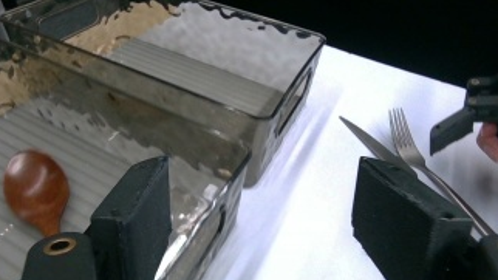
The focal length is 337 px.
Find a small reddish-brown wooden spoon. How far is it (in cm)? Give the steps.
Pixel: (38, 191)
Edges: (3, 182), (67, 200)
Size in pixels = √((67 - 3)² + (200 - 182)²) = 66 px
True size ≈ 4.5 cm
Distance = focal length · true size / size in pixels = 337 · 4.5 / 66 = 23.0 cm
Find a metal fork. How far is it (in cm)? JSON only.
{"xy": [418, 155], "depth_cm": 32.0}
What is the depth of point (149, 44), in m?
0.42
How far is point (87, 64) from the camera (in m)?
0.27
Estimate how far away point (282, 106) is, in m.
0.24
